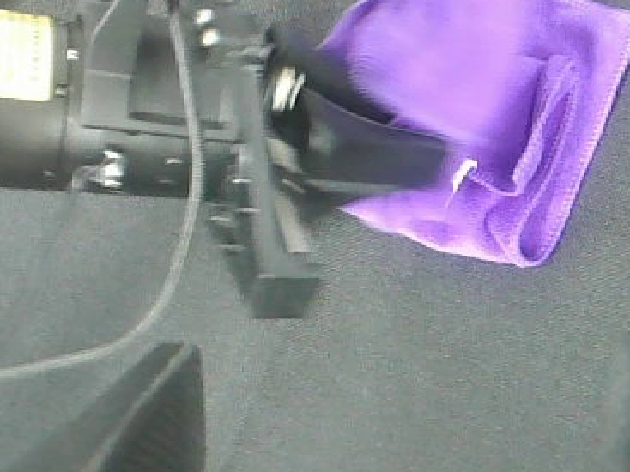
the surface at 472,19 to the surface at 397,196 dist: 3.6 in
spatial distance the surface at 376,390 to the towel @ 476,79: 6.2 in
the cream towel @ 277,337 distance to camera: no cream towel in this image
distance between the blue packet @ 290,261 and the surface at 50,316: not in frame
